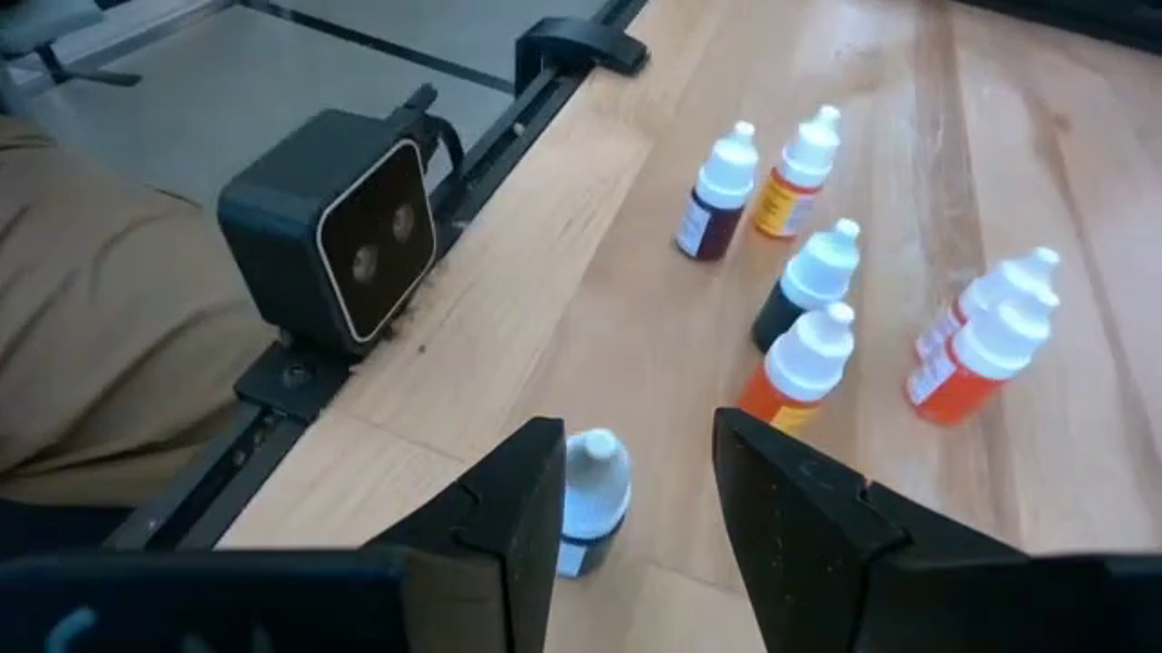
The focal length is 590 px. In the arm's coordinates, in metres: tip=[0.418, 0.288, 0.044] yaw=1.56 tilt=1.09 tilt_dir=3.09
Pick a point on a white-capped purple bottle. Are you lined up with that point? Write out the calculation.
White-capped purple bottle: pixel (594, 494)
Going straight down, the gripper lands at: (610, 527)
Error right in the image: about -0.007 m
Error up in the image: about -0.009 m, after correcting for the viewing angle (in raw pixels, the point is above the landing spot)
Image right, in the arm's axes = (cos(yaw), sin(yaw)) = (cos(1.56), sin(1.56)) = (0.011, 1.000)
Image up, in the arm's axes = (-sin(yaw), cos(yaw)) = (-1.000, 0.011)
Move = error right * image right + error up * image up = -0.007 * (0.011, 1.000) + (-0.009) * (-1.000, 0.011) = (0.009, -0.007) m
Goal = tip + move = (0.418, 0.288) + (0.009, -0.007) = (0.427, 0.281) m
Distance to move = sqrt(0.009^2 + (-0.007)^2) = 0.011 m
Lined up (within 0.02 m)? 0.011 < 0.02, so yes
